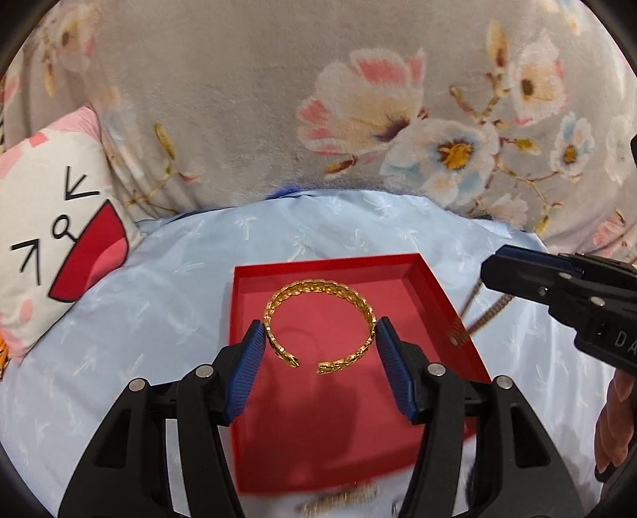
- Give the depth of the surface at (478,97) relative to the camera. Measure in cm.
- 24.9 cm
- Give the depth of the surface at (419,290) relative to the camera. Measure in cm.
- 31.6 cm
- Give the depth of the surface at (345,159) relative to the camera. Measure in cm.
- 36.6 cm
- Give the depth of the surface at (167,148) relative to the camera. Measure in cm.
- 31.8 cm
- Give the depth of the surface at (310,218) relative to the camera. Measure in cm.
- 38.7 cm
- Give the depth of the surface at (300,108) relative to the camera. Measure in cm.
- 29.6 cm
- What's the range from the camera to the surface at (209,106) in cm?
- 27.8 cm
